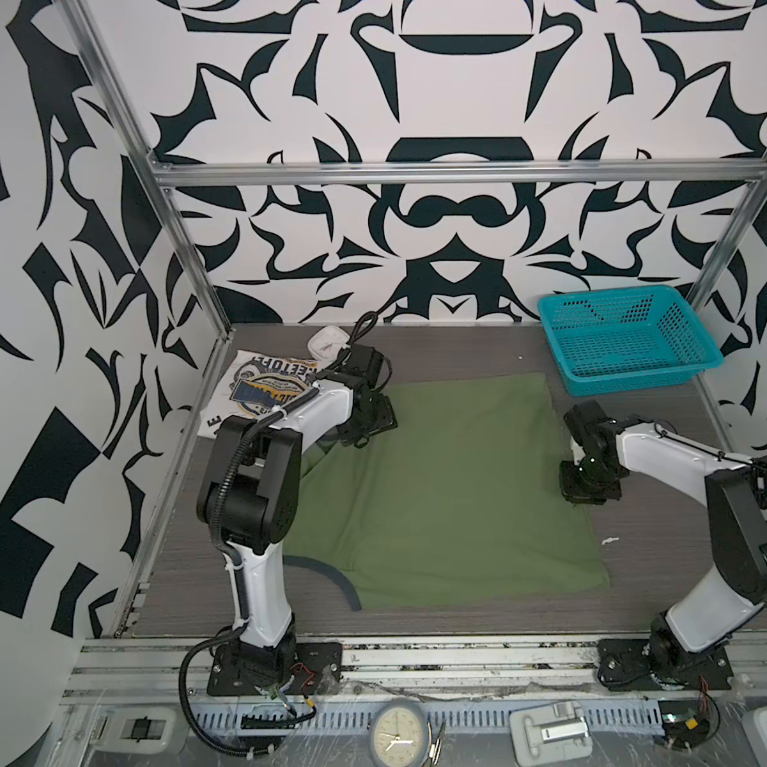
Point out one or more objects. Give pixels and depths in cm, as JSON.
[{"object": "green tank top", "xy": [471, 494], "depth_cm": 94.5}, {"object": "teal plastic basket", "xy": [641, 337], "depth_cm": 121.7}, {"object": "aluminium cage frame", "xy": [170, 176], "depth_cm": 95.3}]
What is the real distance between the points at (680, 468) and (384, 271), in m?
0.79
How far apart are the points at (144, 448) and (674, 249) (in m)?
1.22
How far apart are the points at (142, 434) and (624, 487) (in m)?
0.91
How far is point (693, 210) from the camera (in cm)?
103.6
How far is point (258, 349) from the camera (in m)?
1.14
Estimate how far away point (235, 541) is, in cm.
54.5
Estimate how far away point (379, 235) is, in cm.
108.8
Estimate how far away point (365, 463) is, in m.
0.97
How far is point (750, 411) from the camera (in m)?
1.02
